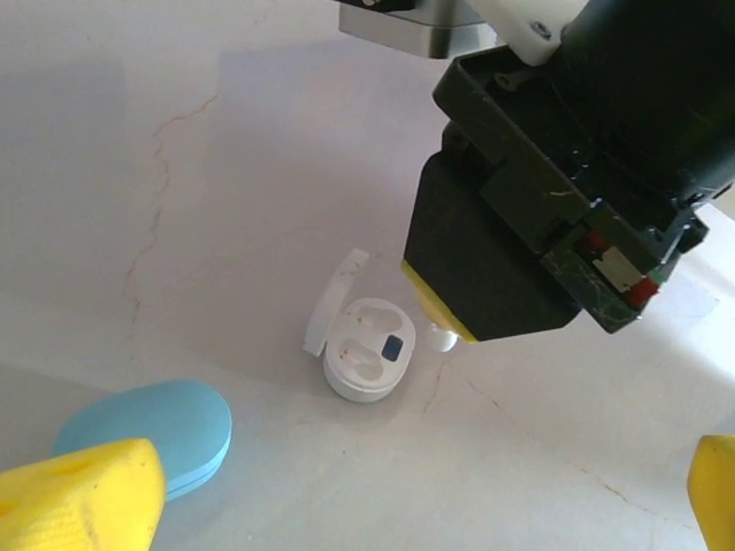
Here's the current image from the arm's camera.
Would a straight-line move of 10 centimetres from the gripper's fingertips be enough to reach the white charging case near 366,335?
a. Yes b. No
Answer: b
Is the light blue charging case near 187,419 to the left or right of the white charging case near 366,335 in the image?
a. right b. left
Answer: b
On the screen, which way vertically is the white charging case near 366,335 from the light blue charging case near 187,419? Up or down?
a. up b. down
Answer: a
